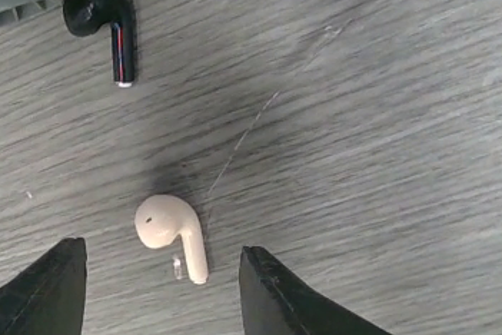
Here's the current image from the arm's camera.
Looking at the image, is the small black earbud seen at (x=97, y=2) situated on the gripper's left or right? Left
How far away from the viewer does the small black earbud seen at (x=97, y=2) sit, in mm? Around 154 millimetres
